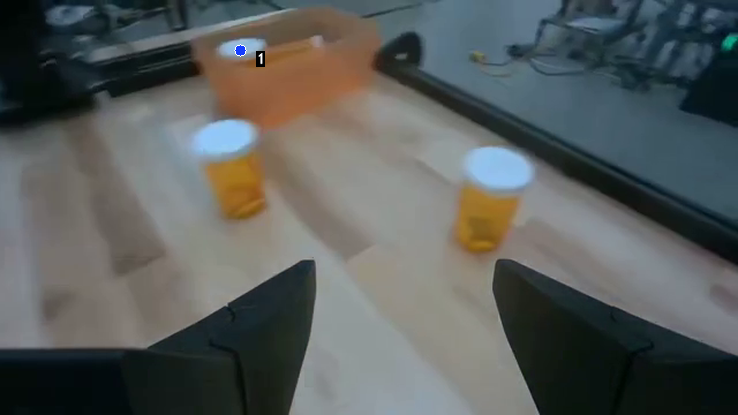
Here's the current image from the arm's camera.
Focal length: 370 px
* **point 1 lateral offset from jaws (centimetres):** left by 14.6
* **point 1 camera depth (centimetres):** 38.0
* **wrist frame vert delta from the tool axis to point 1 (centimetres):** up by 7.6
